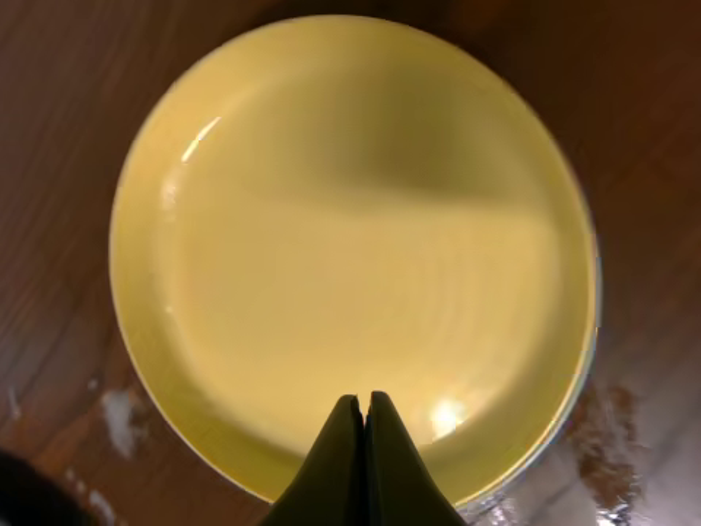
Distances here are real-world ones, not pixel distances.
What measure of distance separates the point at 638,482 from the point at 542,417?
43 millimetres

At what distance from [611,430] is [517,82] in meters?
0.130

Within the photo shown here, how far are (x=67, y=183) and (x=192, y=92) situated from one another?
0.355 feet

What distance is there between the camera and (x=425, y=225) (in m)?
0.182

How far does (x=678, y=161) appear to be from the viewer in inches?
6.08

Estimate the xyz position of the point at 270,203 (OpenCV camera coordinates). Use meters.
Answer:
(-0.033, -0.025, 0.201)

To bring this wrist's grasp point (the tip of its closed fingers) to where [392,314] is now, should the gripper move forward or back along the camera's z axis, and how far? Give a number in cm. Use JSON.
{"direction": "forward", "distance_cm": 9.6}

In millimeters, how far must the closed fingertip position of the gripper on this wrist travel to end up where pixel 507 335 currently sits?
100

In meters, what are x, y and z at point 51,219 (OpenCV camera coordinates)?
(-0.161, -0.023, 0.256)

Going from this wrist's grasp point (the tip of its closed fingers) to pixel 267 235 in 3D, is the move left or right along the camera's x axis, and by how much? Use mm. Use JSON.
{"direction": "left", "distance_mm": 36}

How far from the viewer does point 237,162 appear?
0.656ft

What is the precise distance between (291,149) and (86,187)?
12.3cm

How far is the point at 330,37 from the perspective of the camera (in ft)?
0.567

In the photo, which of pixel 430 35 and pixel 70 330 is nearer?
pixel 430 35

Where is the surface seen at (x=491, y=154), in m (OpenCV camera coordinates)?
(0.050, -0.039, 0.167)

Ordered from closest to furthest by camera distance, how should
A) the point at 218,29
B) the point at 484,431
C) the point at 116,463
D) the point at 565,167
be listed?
the point at 565,167 → the point at 484,431 → the point at 218,29 → the point at 116,463

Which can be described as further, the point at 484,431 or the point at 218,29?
the point at 218,29

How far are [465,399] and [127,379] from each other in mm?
172

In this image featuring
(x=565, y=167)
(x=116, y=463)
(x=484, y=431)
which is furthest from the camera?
(x=116, y=463)

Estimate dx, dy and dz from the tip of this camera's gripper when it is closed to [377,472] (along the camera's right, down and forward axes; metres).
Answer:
(0.002, -0.006, -0.031)

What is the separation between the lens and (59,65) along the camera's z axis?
24.5cm

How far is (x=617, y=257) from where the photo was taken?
0.163 metres

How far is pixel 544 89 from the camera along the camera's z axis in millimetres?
166

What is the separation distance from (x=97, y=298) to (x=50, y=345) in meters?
0.046

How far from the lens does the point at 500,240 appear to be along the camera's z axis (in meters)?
0.173

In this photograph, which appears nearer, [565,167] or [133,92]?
[565,167]

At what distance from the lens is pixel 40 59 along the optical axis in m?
0.249
